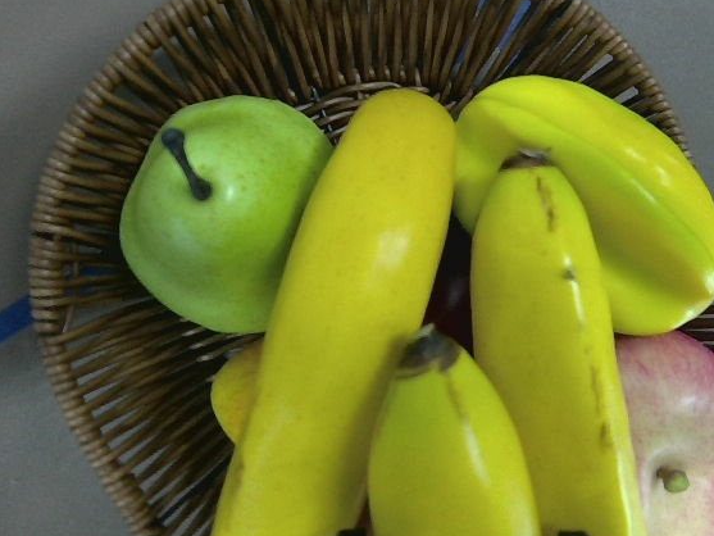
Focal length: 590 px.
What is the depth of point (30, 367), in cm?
22.8
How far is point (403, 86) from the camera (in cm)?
22.8
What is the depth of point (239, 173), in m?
0.160
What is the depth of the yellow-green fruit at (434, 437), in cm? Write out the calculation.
Physical span ≈ 3.0 cm
Edges: (374, 437), (517, 437)
Apparent span = 517 - 374 = 143 px
Depth = focal length · physical span / apparent span = 590 · 3.0 / 143 = 12.4 cm
